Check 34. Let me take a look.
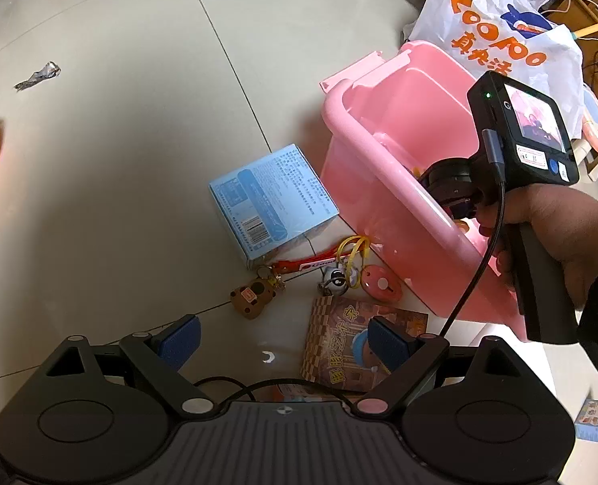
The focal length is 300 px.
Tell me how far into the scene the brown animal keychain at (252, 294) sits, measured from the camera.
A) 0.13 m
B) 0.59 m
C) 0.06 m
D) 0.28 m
D)
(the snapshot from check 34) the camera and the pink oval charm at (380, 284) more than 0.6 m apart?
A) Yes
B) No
B)
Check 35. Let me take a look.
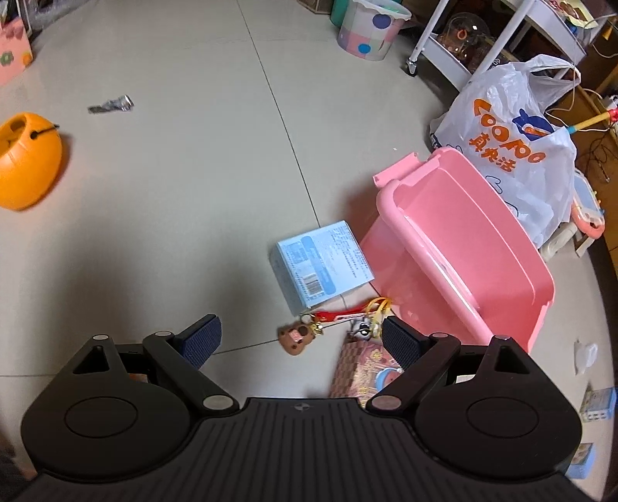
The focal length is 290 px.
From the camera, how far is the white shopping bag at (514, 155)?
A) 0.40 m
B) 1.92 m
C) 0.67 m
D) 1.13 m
A)
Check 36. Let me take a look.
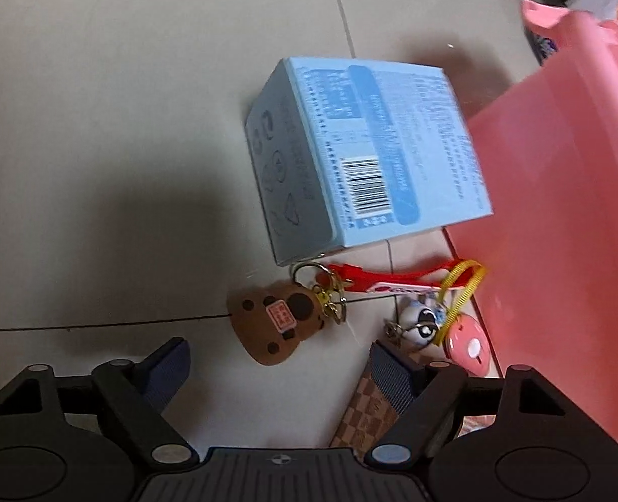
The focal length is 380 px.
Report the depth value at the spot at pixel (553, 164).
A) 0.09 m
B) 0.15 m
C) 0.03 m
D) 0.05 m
B)
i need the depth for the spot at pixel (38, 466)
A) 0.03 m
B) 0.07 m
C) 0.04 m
C)
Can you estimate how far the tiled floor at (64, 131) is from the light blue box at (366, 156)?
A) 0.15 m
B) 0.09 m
A)
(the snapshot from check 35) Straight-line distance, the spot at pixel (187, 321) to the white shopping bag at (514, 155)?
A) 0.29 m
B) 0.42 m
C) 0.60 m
C)
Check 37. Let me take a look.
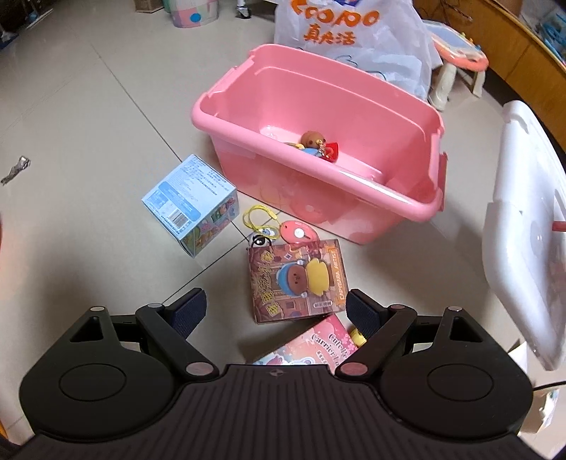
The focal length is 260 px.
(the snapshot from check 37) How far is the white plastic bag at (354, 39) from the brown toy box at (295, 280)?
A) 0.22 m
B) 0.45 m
B)
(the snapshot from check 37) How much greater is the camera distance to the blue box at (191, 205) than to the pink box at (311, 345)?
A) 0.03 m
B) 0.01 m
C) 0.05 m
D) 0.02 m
C)
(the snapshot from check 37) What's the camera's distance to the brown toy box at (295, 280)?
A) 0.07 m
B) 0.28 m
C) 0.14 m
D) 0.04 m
B)
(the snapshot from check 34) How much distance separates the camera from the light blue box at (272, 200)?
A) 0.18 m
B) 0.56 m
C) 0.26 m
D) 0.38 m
C)
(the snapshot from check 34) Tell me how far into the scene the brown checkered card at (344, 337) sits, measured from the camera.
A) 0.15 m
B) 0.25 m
B)
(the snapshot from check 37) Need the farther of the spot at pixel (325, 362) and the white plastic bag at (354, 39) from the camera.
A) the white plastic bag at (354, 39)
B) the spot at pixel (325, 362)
A)
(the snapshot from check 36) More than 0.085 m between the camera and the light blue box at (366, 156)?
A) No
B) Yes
B)
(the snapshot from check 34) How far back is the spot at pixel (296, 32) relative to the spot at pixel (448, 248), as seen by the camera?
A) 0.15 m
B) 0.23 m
B)
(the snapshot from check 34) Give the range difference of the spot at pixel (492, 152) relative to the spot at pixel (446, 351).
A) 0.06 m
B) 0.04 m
A)
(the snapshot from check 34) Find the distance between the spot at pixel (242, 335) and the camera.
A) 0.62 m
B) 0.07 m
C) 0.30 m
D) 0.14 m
C)
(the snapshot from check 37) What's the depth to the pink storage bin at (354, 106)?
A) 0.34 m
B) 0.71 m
A)
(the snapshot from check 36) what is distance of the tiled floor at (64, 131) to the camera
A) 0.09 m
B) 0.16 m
B)
